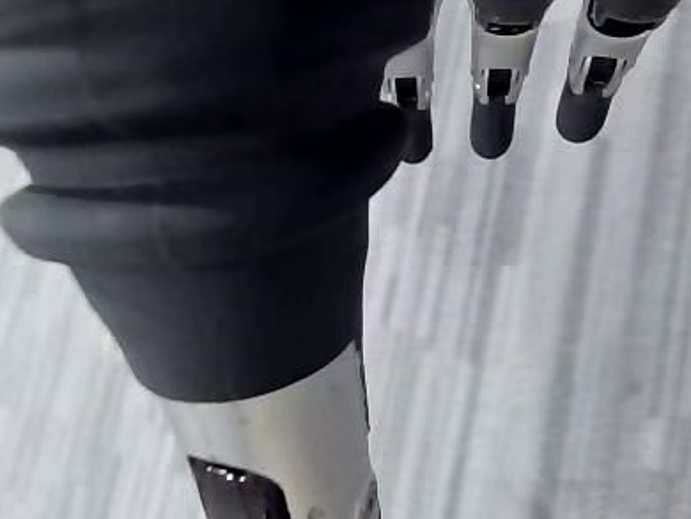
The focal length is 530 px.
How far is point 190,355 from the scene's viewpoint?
0.211 ft

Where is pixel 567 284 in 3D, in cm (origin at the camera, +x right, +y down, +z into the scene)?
(27.4, 3.0, 63.0)

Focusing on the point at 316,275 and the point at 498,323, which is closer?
the point at 316,275

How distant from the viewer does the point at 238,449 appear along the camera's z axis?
7.3 cm

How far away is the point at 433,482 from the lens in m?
0.69

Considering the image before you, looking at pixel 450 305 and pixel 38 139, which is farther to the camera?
pixel 450 305

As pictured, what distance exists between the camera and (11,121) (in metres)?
0.05

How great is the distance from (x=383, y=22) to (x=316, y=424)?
5.3cm

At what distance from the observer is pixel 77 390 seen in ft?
4.75

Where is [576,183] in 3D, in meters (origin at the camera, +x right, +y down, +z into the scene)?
(0.296, -0.098, 0.655)

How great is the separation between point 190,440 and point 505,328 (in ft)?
2.11

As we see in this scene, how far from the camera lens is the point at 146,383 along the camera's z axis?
0.238ft

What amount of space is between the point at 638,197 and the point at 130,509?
3.724 ft

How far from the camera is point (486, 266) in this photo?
714 mm

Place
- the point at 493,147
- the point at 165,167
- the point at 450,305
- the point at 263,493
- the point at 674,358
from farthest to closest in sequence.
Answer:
the point at 450,305
the point at 674,358
the point at 493,147
the point at 263,493
the point at 165,167

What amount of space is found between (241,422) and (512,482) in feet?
2.08

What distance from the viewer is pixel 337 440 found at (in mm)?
79

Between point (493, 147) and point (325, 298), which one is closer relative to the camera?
point (325, 298)

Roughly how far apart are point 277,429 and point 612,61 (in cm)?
12.7

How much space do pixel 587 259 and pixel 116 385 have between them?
3.689ft

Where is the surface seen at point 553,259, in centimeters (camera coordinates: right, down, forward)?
(26.4, 0.0, 65.1)

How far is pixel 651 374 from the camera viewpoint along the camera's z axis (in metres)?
0.55

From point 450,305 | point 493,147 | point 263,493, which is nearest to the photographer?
point 263,493
